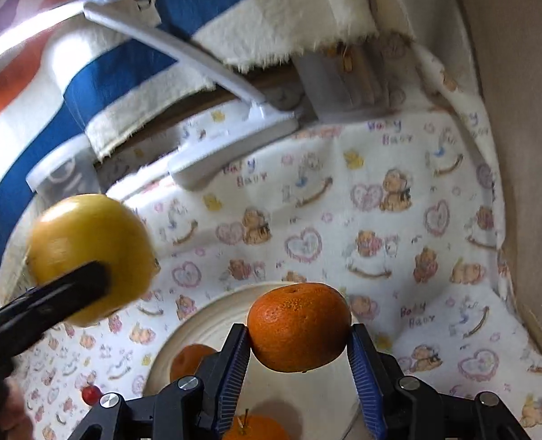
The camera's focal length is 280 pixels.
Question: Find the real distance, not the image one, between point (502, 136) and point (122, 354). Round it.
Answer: 47cm

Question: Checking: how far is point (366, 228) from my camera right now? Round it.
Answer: 23cm

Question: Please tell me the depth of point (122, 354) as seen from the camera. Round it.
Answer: 28cm

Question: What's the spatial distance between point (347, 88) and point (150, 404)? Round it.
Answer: 25cm

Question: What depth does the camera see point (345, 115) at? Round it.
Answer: 23cm

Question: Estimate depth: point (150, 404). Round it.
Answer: 6cm

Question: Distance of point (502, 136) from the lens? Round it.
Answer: 16cm

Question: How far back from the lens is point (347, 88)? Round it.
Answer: 22cm

